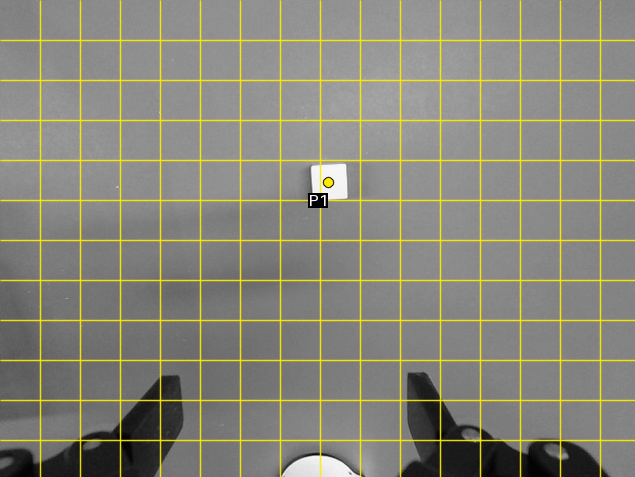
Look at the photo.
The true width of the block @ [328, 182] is 0.054 metres.
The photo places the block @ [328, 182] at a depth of 0.566 metres.
